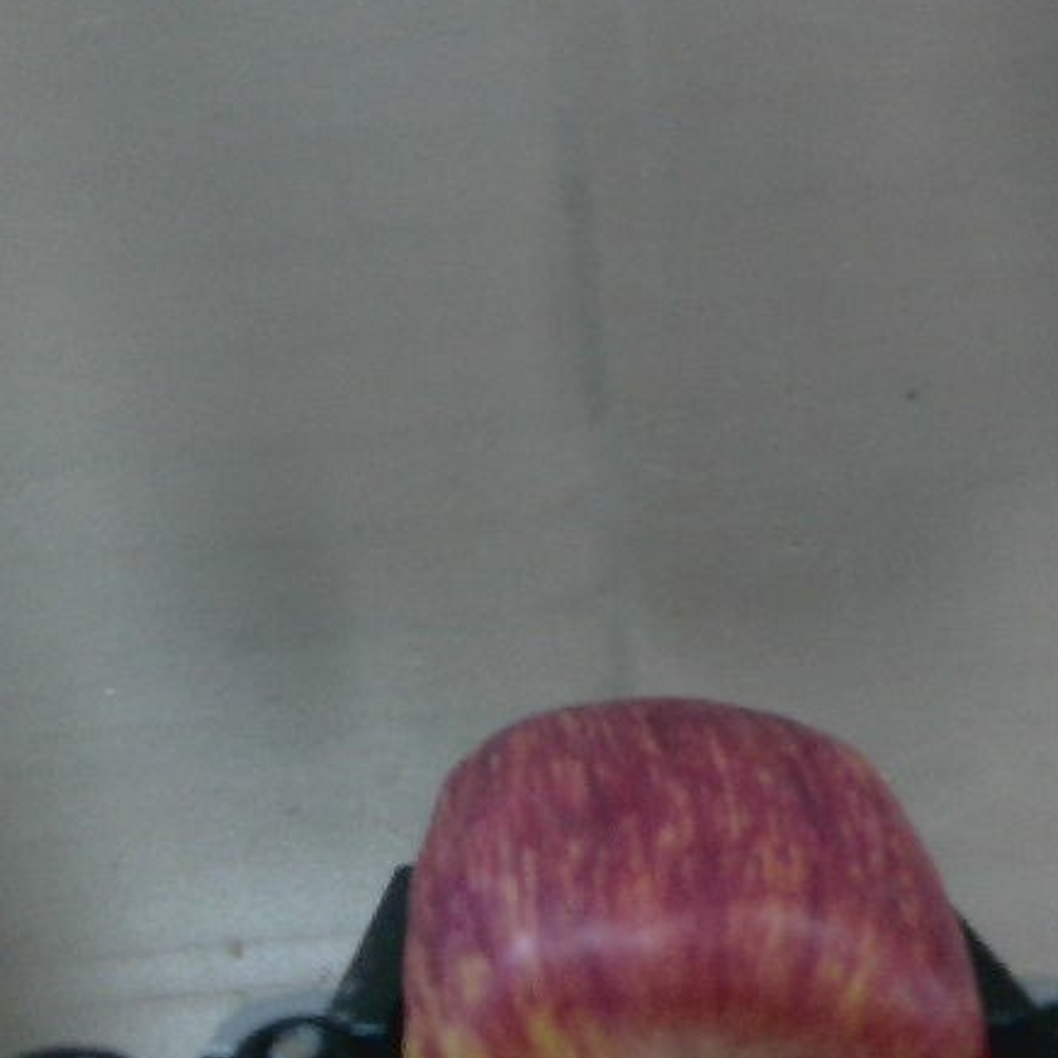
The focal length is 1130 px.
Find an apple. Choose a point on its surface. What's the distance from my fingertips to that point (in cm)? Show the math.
Where the fingertips would meet: pixel (653, 921), depth ≈ 16.0 cm
Apple: pixel (670, 898), depth ≈ 12.4 cm
Forward = object depth - fingertip depth = 12.4 - 16.0 = -3.6 cm
Right of the fingertips ≈ -0.1 cm
Down from the fingertips ≈ -1.5 cm
Straight-line distance = sqrt(forward^2 + right^2 + down^2) = sqrt((-3.6)^2 + (-0.1)^2 + (-1.5)^2) = 3.9 cm
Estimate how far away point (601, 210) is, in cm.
23.1
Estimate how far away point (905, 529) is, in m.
0.24
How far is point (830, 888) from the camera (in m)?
0.13
